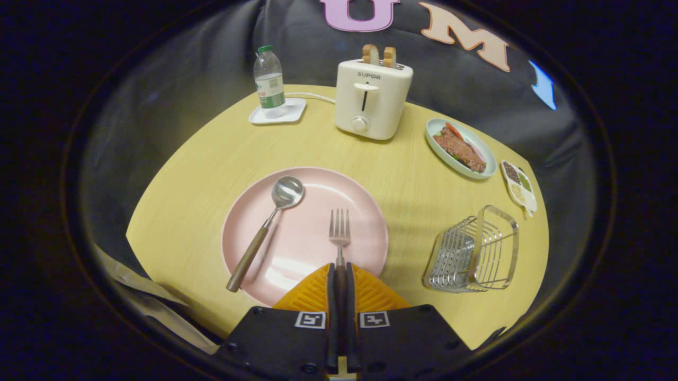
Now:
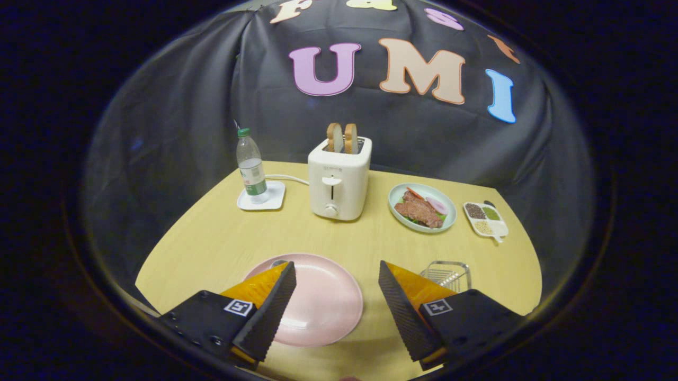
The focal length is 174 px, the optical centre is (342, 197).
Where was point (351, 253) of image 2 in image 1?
[377, 178]
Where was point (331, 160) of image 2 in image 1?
[368, 67]
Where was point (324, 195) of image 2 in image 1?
[354, 105]
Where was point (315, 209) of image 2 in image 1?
[340, 123]
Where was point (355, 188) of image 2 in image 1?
[392, 101]
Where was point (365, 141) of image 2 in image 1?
[407, 65]
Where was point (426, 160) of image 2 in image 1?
[466, 107]
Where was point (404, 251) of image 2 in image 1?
[439, 188]
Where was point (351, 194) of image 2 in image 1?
[387, 107]
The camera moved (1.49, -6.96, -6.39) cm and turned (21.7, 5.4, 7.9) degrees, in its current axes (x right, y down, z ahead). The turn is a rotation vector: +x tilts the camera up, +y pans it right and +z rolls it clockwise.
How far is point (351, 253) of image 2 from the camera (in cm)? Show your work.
Match in image 1: (377, 178)
Lens distortion: too large to triangulate
Depth by eye ~ 34.9 cm
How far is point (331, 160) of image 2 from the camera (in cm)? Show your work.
Match in image 1: (368, 67)
Lens distortion: too large to triangulate
Depth by eye ~ 34.5 cm
